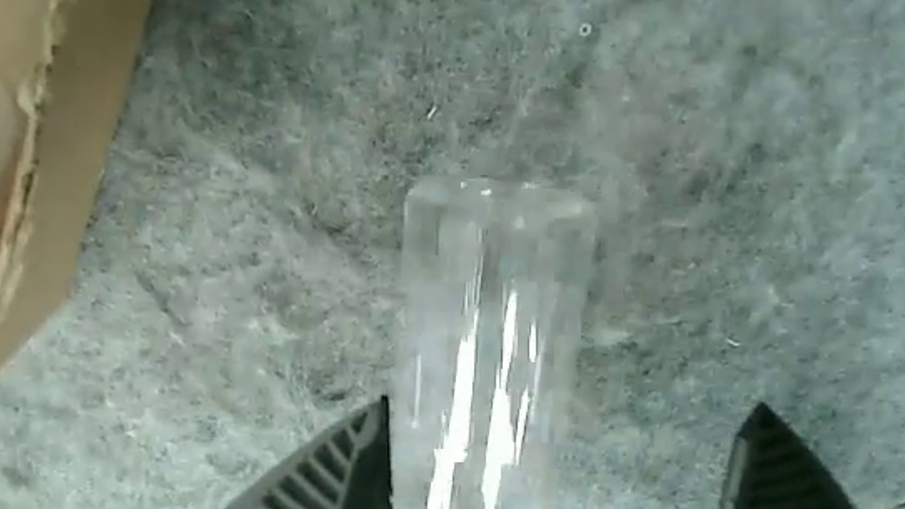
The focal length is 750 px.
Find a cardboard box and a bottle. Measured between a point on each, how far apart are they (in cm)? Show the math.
Cardboard box: at (57, 64), depth: about 13.5 cm
Bottle: at (498, 252), depth: about 19.9 cm
Offset in the image plane: about 8.5 cm
Depth offset = 19.9 - 13.5 = 6.4 cm
Total distance = sqrt(offset in the image plane^2 + depth offset^2) = sqrt(8.5^2 + 6.4^2) = 10.6 cm
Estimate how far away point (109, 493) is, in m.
0.236
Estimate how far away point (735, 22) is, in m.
0.178
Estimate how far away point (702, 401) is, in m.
0.216
